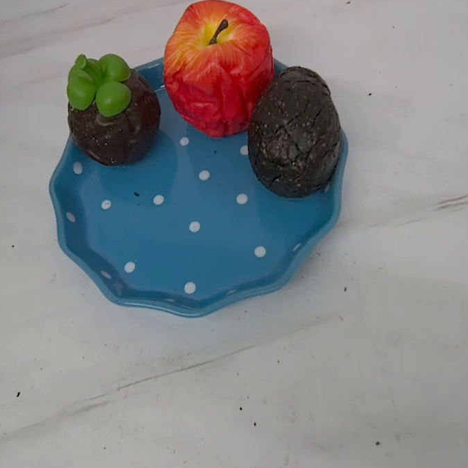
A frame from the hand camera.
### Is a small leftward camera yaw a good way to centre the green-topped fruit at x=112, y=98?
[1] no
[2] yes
2

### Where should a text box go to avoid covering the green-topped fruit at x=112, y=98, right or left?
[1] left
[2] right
2

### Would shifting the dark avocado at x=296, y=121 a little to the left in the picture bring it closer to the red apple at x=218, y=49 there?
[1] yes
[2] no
1

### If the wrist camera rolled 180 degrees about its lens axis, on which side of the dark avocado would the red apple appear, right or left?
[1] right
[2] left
1

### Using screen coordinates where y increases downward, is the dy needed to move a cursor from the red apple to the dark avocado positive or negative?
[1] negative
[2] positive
2

